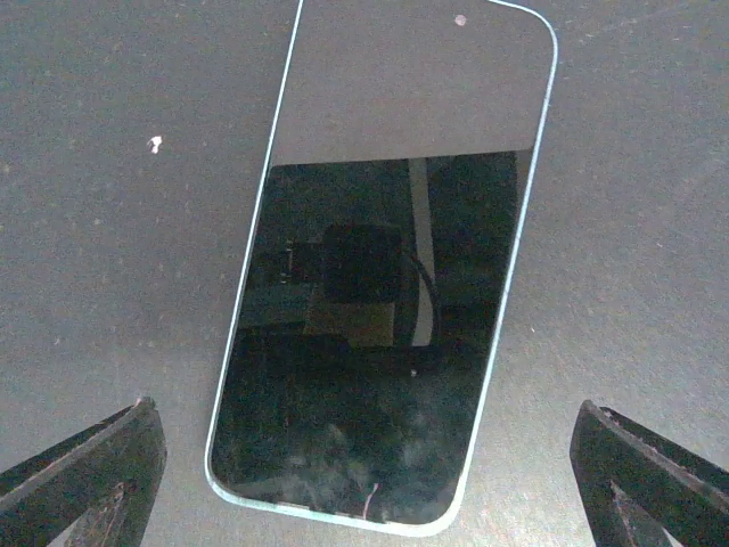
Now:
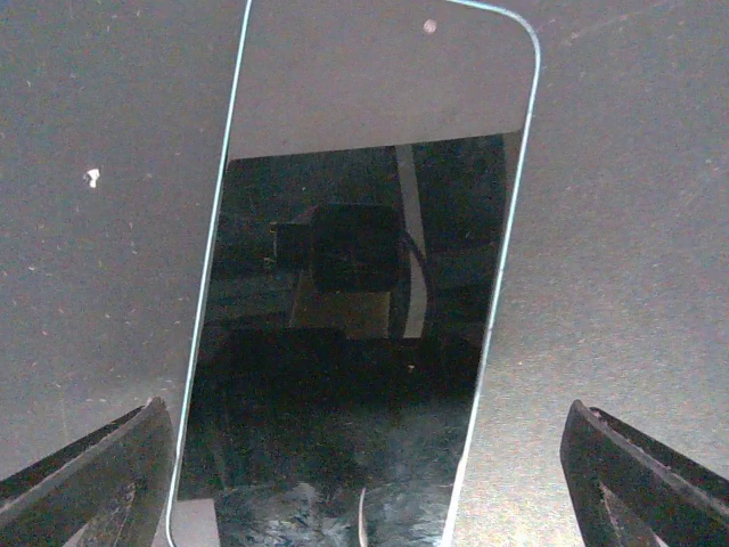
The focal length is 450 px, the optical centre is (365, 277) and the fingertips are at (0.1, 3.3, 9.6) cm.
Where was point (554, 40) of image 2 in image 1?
[571, 38]
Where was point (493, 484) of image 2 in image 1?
[500, 466]
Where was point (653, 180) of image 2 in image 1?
[658, 167]
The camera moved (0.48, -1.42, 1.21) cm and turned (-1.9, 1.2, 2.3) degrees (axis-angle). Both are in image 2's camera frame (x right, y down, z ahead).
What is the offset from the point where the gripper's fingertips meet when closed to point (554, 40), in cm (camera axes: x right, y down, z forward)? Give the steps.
Match in image 1: (571, 38)
Lens distortion: small
Without the rotation = (571, 38) rotated by (1.9, -1.2, -2.3) degrees = (553, 13)
Shift in y = 13 − 40 = -27 px
Pixels from centre = 13 − 277 = -264 px
Depth = (focal length × move down − pixels from centre × move ahead) / shift = (450 × (-1.42) − (-264) × 1.21) / (-27) = (-639 − (-319.44)) / (-27) = -319.56 / (-27) = 11.8 cm
Right of the camera = (x − centre x) × depth / focal length = (554 − 365) × 11.8 / 450 = 5.0 cm
Down from the camera = (y − centre y) × depth / focal length = (40 − 277) × 11.8 / 450 = -6.2 cm
Offset = (right, down, depth) − fingertips = (5.0, -6.2, 11.8) − (0.1, 3.3, 9.6) = (4.9, -9.5, 2.2) cm
Would closing now pinch that exact spot? no
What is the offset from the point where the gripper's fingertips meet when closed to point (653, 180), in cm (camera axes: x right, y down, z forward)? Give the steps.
Match in image 1: (658, 167)
Lens distortion: small
Without the rotation = (658, 167) rotated by (1.9, -1.2, -2.3) degrees = (642, 141)
Shift in y = 141 − 180 = -39 px
Pixels from centre = 141 − 277 = -136 px
Depth = (focal length × move down − pixels from centre × move ahead) / shift = (450 × (-1.42) − (-136) × 1.21) / (-39) = (-639 − (-164.56)) / (-39) = -474.44 / (-39) = 12.2 cm
Right of the camera = (x − centre x) × depth / focal length = (653 − 365) × 12.2 / 450 = 7.8 cm
Down from the camera = (y − centre y) × depth / focal length = (180 − 277) × 12.2 / 450 = -2.6 cm
Offset = (right, down, depth) − fingertips = (7.8, -2.6, 12.2) − (0.1, 3.3, 9.6) = (7.7, -5.9, 2.6) cm
Would closing now pinch that exact spot? no
